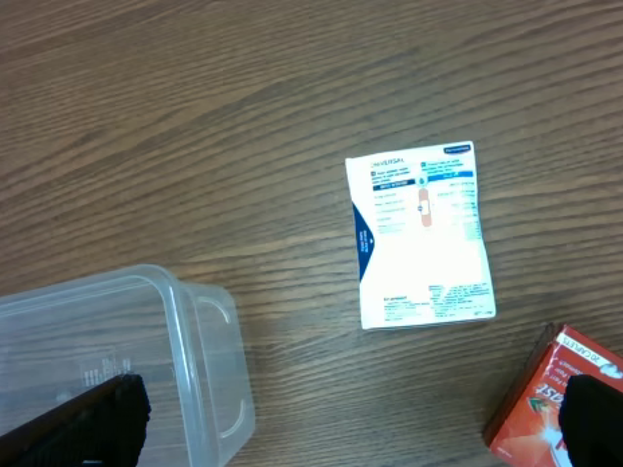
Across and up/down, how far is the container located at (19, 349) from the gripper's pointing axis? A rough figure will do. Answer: left by 26 centimetres; down by 15 centimetres
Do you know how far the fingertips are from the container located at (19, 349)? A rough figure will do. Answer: 36 centimetres
